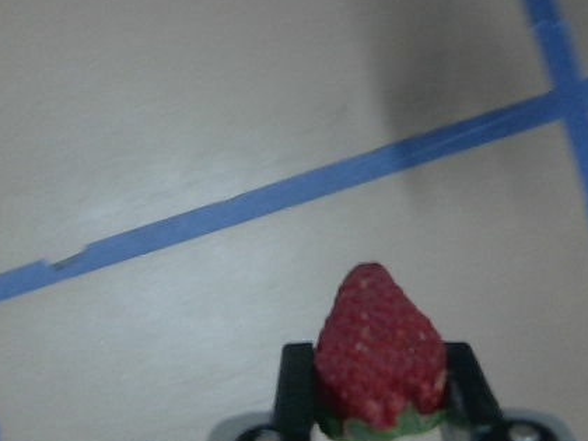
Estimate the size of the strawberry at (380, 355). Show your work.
True size ~ 3.7 cm
Edge pixels: (380, 265), (380, 440)
Size in the image = 440 - 265 = 175 px
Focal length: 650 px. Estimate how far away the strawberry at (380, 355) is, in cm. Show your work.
Distance from the camera = focal length * true size / size in the image = 650 * 3.7 / 175 = 13.7 cm
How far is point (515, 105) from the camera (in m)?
0.21
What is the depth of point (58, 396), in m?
0.25
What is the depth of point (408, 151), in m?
0.22
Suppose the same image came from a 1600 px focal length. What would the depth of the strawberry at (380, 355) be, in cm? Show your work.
Distance from the camera = focal length * true size / size in the image = 1600 * 3.7 / 175 = 33.8 cm
